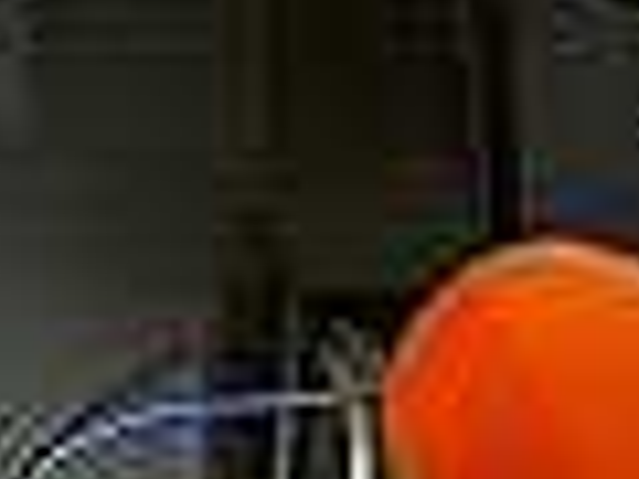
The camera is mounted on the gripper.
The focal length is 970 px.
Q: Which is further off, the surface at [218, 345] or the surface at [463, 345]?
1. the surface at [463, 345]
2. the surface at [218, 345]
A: 2.
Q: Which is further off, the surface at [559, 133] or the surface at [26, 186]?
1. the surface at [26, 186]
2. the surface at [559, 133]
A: 2.
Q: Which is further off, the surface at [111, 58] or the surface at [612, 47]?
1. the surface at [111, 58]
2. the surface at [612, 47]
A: 2.
